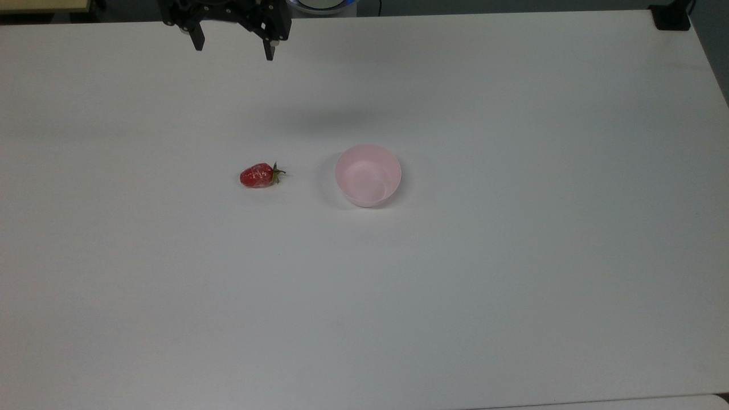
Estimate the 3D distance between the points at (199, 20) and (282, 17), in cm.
9.8
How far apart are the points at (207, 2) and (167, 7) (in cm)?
8.0
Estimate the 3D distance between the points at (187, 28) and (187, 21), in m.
0.013
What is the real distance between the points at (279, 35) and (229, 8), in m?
0.064
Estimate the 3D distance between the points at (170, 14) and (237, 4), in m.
0.091
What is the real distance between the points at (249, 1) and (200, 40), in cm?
12.1
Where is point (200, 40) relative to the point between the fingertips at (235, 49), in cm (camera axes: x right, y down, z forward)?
-4.2, -0.9, -0.8
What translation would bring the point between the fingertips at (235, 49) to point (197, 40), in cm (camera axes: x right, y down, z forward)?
-4.3, -0.6, -1.7
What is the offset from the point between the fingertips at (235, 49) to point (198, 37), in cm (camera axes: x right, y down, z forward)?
-4.3, -1.1, -1.5
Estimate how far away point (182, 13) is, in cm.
61.3
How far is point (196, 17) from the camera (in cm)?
58.9
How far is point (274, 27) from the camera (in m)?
0.592
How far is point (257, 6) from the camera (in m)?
0.600
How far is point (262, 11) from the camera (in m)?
0.605
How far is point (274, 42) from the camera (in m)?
0.625
